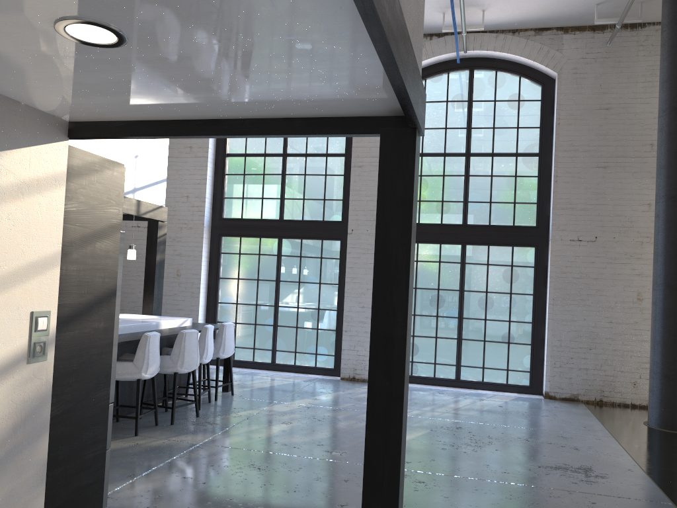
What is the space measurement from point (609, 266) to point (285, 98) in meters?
7.12

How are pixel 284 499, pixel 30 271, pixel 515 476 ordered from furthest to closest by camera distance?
pixel 515 476
pixel 284 499
pixel 30 271

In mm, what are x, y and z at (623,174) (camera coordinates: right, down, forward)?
(4034, -1248, 8309)

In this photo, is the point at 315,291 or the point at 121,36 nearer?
the point at 121,36

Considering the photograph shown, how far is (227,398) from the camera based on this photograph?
7295 mm

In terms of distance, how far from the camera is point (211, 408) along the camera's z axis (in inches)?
264

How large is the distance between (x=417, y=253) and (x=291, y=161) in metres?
2.62

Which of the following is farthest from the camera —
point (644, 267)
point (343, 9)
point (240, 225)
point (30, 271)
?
point (240, 225)

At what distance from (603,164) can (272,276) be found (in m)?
5.35

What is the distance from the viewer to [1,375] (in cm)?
272

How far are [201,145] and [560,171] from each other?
574 cm

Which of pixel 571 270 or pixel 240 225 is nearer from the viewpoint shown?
pixel 571 270

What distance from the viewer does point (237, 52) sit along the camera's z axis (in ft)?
6.61

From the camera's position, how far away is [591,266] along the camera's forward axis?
329 inches

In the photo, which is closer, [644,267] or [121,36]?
[121,36]

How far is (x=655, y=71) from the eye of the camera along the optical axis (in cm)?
827

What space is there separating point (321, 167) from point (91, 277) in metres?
6.60

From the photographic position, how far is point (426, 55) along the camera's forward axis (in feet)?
29.7

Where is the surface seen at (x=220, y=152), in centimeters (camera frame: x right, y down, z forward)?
(-203, -190, 1010)

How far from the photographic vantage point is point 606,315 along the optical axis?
828 centimetres

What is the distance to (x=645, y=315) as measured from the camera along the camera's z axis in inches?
321

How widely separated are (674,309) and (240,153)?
272 inches

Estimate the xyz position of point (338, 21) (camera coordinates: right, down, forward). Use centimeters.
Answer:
(0, -71, 173)
